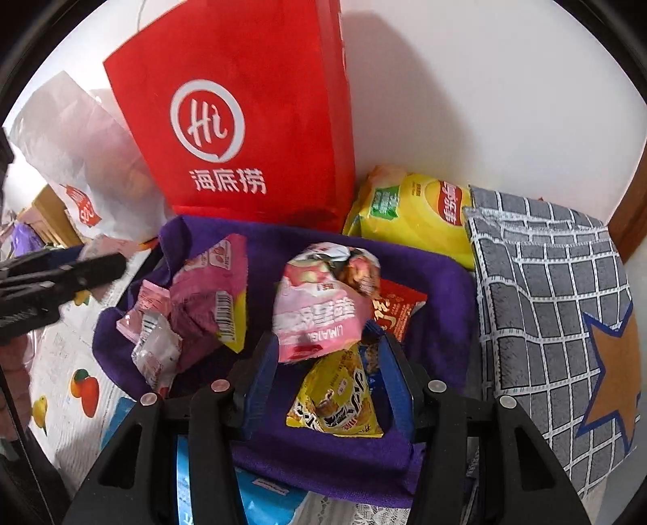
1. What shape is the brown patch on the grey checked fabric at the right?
It is a star with a blue border.
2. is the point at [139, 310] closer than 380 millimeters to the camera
yes
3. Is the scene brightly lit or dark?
The scene is brightly lit, with a pale wall and clearly visible colours.
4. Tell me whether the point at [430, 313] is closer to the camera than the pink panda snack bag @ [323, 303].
no
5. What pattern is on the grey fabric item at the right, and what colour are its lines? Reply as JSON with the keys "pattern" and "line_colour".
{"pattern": "grid", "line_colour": "white"}
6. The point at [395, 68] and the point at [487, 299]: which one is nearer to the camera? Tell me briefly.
The point at [487, 299] is the nearer one.
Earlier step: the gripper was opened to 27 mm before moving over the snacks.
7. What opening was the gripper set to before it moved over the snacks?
27 mm
